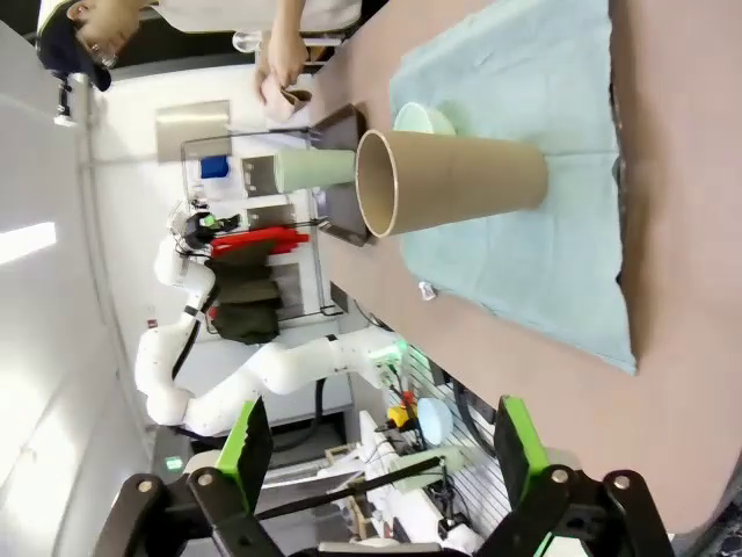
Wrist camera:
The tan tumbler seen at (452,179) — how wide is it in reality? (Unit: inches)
approx. 3.0 in
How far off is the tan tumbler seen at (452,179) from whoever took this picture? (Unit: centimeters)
approx. 30.9 cm
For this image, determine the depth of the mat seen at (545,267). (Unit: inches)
approx. 14.8 in
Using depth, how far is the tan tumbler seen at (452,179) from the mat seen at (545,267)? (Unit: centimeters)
approx. 13.6 cm
